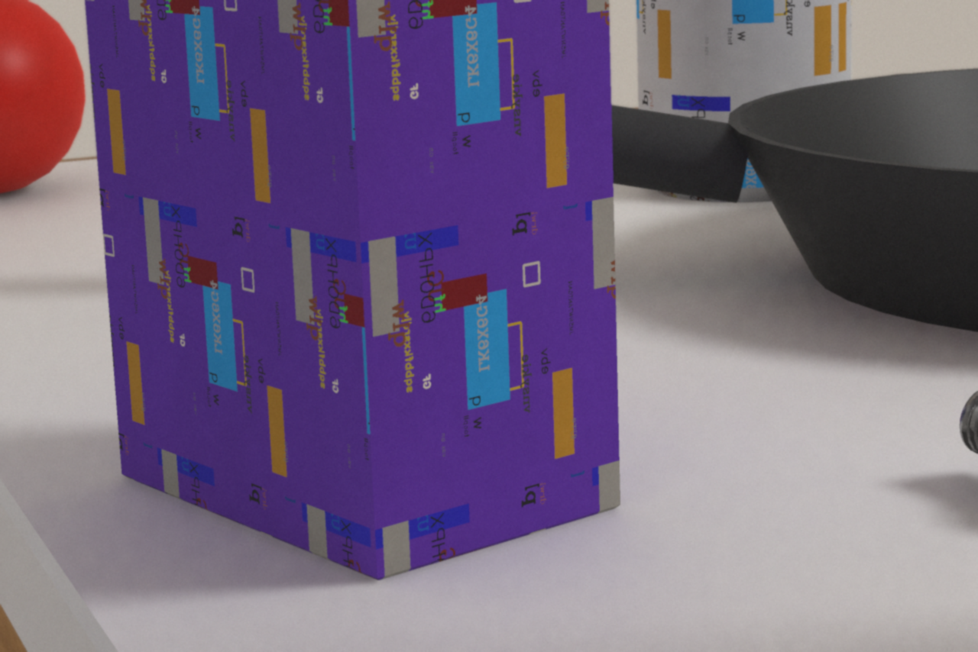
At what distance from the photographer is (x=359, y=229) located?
1.168 feet

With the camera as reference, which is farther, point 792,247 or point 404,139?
point 792,247

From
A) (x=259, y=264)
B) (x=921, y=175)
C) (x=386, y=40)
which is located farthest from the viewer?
(x=921, y=175)

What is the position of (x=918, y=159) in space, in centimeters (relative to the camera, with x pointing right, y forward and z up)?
(13.9, 68.4, 5.4)

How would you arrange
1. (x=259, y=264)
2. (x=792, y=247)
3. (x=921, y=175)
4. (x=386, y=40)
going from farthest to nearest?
(x=792, y=247), (x=921, y=175), (x=259, y=264), (x=386, y=40)

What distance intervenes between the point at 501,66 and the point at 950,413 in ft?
0.491

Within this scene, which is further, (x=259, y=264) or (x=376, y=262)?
(x=259, y=264)

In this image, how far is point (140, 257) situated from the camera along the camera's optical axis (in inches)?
16.35

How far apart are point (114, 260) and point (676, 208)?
33.2 cm

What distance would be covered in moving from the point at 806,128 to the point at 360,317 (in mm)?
327

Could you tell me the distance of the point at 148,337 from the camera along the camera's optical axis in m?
0.418

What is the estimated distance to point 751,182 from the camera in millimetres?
722

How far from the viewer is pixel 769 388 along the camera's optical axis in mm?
488

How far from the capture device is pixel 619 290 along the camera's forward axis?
1.961ft

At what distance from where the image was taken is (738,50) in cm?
71.2

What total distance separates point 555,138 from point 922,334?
0.607 ft

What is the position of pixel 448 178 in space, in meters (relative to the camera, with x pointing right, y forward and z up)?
(-0.007, 0.366, 0.026)

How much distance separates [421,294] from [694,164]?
0.237m

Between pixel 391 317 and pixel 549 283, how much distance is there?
0.118 feet

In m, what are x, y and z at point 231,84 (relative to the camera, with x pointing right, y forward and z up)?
(-0.046, 0.379, 0.043)

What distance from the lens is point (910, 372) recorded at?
49.8cm

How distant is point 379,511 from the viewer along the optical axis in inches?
14.48
